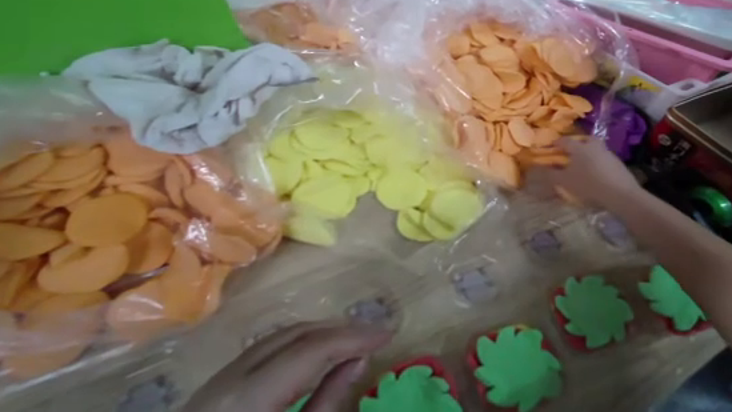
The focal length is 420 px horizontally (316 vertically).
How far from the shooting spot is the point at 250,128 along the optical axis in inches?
16.79

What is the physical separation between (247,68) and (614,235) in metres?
0.432

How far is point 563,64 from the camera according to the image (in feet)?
1.597

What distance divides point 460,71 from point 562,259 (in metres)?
0.295

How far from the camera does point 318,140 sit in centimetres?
50.3

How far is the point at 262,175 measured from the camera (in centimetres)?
46.5

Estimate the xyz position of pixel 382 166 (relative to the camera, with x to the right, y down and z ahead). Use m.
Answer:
(0.017, -0.060, 0.516)

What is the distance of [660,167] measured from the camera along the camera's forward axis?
18.12 inches

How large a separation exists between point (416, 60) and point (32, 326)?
456 millimetres

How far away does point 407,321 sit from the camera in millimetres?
445

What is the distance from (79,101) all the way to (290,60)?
19.1cm

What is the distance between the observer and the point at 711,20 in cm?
39.6

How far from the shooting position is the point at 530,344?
39.0 cm

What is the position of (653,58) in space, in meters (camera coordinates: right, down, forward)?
(0.373, -0.240, 0.448)

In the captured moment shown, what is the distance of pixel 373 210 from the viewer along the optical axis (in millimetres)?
513

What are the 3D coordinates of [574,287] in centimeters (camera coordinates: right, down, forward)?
(18.9, 9.9, 40.4)
